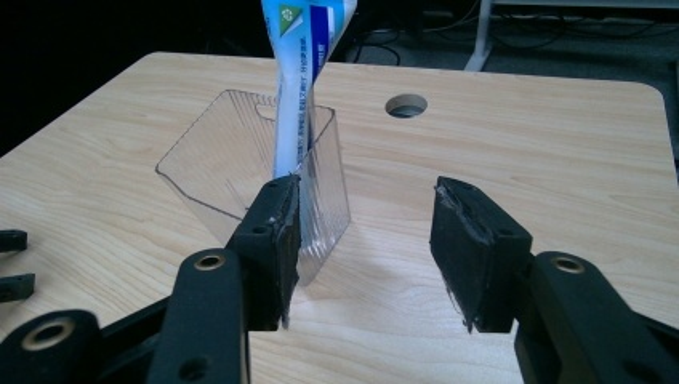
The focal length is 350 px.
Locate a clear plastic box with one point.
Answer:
(241, 172)

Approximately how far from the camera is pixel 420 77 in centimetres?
45.1

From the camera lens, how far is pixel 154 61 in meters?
0.652

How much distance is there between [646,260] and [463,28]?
71.19 inches

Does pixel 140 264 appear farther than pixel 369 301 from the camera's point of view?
Yes

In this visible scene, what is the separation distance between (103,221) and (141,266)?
9.7 cm

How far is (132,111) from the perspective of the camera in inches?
21.13

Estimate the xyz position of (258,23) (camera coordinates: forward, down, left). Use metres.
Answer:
(1.583, -0.771, 0.366)

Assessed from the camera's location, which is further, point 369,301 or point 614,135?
point 614,135

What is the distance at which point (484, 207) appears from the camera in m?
0.084

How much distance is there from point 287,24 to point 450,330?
22.0 centimetres

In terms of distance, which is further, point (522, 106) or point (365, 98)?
point (365, 98)

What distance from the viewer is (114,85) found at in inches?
24.04

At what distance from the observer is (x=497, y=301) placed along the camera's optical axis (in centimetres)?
7.6

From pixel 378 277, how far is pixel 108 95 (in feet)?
1.893

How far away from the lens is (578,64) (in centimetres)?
142.6

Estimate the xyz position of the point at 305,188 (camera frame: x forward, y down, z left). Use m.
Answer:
(0.227, -0.002, 0.022)

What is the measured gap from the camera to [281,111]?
0.209 metres
